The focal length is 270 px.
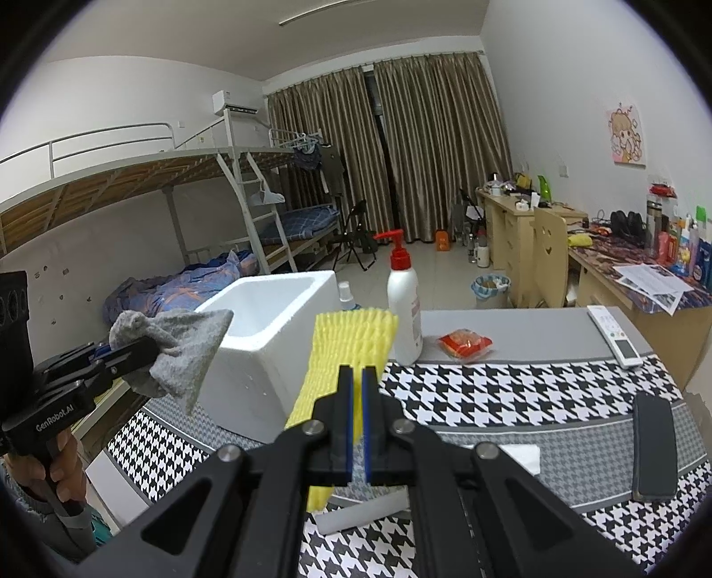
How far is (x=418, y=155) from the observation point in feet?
10.408

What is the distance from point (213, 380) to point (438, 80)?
4015mm

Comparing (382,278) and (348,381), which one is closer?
(348,381)

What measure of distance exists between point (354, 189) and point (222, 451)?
3.947 metres

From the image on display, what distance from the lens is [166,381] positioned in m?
0.139

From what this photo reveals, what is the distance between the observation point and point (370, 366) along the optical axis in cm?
12.0

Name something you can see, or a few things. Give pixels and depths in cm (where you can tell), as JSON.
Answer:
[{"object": "houndstooth tablecloth", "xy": [512, 391], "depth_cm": 30.6}, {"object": "red snack packet", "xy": [465, 345], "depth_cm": 38.2}, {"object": "yellow foam net sleeve", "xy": [347, 347]}, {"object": "folded white tissue", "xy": [521, 454], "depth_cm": 20.5}, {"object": "foam box", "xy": [272, 320]}, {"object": "black phone", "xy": [654, 449]}]

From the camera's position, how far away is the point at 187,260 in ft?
7.698

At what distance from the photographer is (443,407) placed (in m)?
0.316

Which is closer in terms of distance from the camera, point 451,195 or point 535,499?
point 535,499

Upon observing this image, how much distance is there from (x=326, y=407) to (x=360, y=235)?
131.16 inches

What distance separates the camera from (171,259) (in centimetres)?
218.5

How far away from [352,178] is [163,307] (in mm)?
3110

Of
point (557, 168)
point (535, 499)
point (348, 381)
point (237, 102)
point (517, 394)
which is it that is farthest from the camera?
point (237, 102)

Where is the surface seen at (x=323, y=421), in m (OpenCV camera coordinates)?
(-0.011, 0.039, 0.084)

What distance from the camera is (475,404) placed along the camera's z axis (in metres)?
0.306

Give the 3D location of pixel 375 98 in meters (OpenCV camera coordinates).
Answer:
(0.273, -2.889, 3.066)

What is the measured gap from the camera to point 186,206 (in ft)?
7.592
